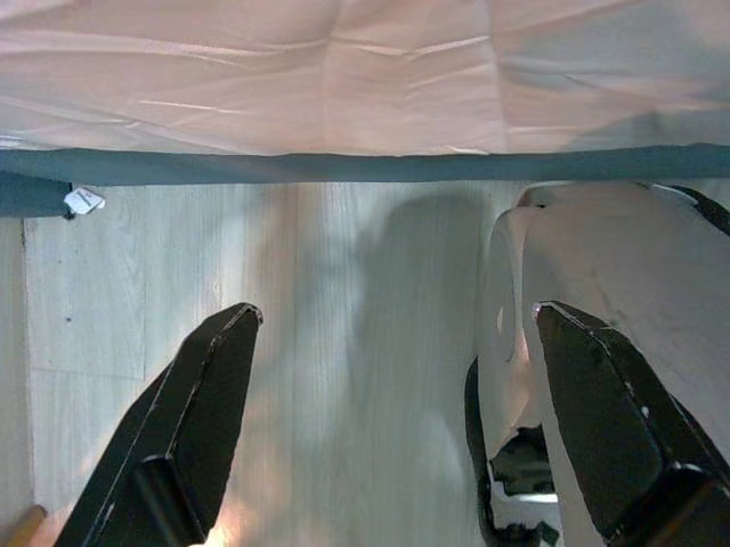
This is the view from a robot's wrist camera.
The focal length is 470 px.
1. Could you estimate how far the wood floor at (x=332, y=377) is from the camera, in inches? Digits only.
20.6
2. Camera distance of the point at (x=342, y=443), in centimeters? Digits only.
52.3
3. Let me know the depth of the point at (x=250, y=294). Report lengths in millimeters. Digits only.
536
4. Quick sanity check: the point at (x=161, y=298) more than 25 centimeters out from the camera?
Yep.
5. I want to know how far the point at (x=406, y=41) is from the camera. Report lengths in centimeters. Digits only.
15.8
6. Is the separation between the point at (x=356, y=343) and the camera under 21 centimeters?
Nope.
